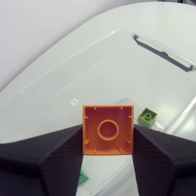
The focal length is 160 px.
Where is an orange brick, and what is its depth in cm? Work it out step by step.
Pixel: (108, 129)
Endpoints: (107, 104), (107, 154)
Span in pixels = 154 − 104 = 50 px
Actual span ≈ 3.2 cm
Distance = focal length × actual span / span in pixels = 160 × 3.2 / 50 = 10.2 cm
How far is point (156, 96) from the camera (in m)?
0.390
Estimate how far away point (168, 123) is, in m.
0.339
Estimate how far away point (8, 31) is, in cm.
42.2
